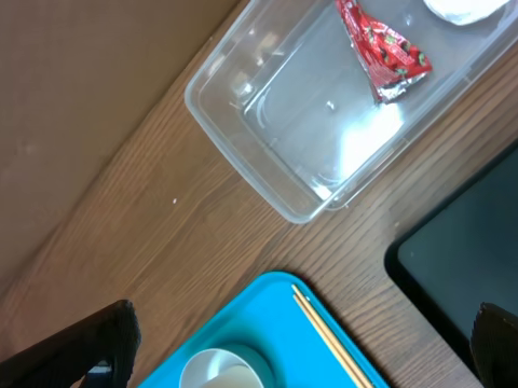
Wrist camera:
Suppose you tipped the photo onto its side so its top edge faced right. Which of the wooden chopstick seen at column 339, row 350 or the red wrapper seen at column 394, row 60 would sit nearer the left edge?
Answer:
the wooden chopstick
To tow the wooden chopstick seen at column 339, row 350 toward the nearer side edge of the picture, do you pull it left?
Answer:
no
